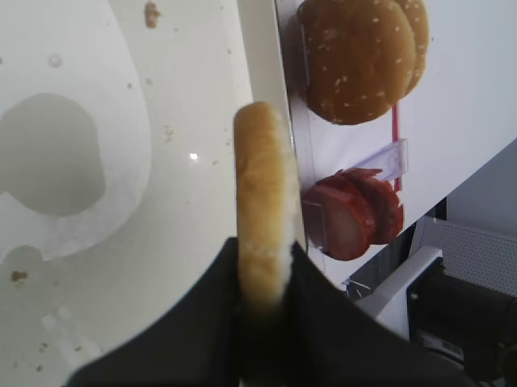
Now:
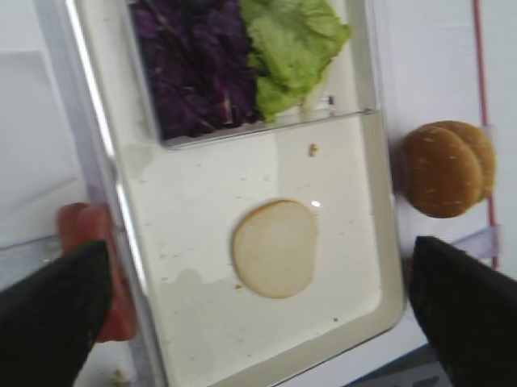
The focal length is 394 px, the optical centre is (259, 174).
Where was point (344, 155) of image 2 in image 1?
[210, 30]
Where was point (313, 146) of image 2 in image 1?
[151, 7]
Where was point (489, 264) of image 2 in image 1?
[393, 187]
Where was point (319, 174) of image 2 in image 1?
[169, 61]
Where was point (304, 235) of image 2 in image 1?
[152, 169]
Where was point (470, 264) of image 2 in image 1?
on the gripper
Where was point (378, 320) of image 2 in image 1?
hidden
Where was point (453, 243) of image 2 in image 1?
[359, 165]
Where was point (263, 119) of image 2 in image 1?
out of view
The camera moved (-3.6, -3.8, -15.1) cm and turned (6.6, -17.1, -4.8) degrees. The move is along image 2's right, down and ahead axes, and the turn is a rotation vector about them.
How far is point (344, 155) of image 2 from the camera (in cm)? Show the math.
In image 1: (210, 30)
Lens distortion: small
With the camera's turn undone = (210, 30) rotated by (-6.6, 17.1, 4.8) degrees = (338, 80)
Disparity in y = 80 - 155 = -75 px
Pixels from centre = 80 - 174 = -94 px
Depth = (focal length × move down - pixels from centre × move ahead) / disparity = (394 × (-3.8) - (-94) × (-15.1)) / (-75) = (-1497.2 - 1419.4) / (-75) = -2916.6 / (-75) = 38.9 cm
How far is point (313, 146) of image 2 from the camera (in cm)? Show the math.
In image 1: (151, 7)
Lens distortion: small
With the camera's turn undone = (151, 7) rotated by (-6.6, 17.1, 4.8) degrees = (284, 60)
Disparity in y = 60 - 146 = -86 px
Pixels from centre = 60 - 174 = -114 px
Depth = (focal length × move down - pixels from centre × move ahead) / disparity = (394 × (-3.8) - (-114) × (-15.1)) / (-86) = (-1497.2 - 1721.4) / (-86) = -3218.6 / (-86) = 37.4 cm
